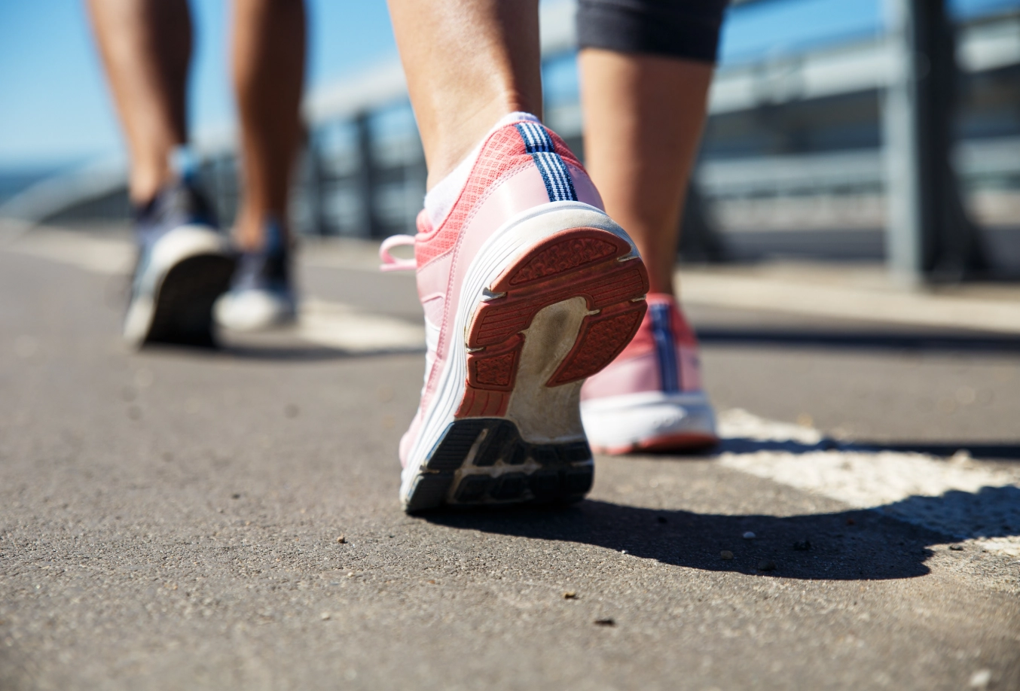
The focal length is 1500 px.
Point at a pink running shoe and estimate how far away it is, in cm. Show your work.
Pixel: (514, 325)
Opposite edges: (484, 503), (548, 129)
Apparent size = √((548 − 484)² + (503 − 129)²) = 379 px
Real size ≈ 18.7 cm
Distance from the camera = focal length × real size / apparent size = 1500 × 18.7 / 379 = 74.0 cm
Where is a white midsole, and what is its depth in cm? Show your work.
Pixel: (473, 293)
Opposite edges: (400, 494), (557, 202)
Apparent size = √((557 − 400)² + (494 − 202)²) = 332 px
Real size ≈ 15.8 cm
Distance from the camera = focal length × real size / apparent size = 1500 × 15.8 / 332 = 71.4 cm
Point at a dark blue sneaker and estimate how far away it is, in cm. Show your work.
Pixel: (176, 269)
Opposite edges: (169, 342), (184, 184)
Apparent size = √((184 − 169)² + (342 − 184)²) = 159 px
Real size ≈ 14.2 cm
Distance from the camera = focal length × real size / apparent size = 1500 × 14.2 / 159 = 134.0 cm
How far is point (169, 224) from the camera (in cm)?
130.7
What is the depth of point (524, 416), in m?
0.759
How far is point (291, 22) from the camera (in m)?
1.556
